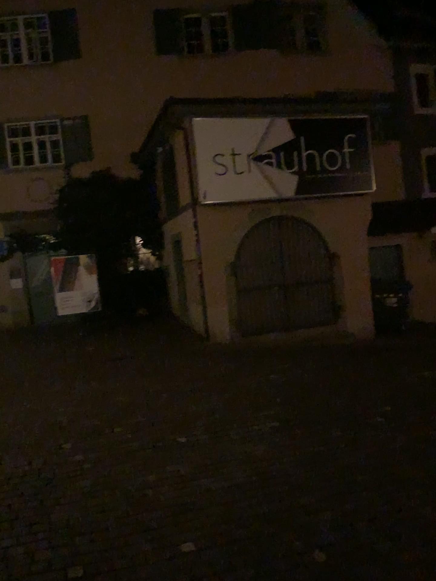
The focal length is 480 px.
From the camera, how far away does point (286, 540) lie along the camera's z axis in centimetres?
274

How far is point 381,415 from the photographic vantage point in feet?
16.1

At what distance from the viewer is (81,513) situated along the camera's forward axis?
3.11m

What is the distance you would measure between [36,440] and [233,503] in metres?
2.16

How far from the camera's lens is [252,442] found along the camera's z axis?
426 cm

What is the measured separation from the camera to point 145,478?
3.59 m

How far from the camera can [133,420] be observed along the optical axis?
4938mm

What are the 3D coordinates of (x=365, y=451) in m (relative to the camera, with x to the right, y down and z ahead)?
(1.23, 1.39, 4.00)

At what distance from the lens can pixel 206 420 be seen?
489cm

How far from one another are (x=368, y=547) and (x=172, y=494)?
1.32 m

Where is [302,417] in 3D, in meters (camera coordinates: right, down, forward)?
(0.86, 1.36, 4.89)

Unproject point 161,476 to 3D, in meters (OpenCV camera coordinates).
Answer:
(-0.42, 1.45, 3.62)

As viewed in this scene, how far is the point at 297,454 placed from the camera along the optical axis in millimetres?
3980

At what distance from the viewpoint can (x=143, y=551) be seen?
2.67 metres
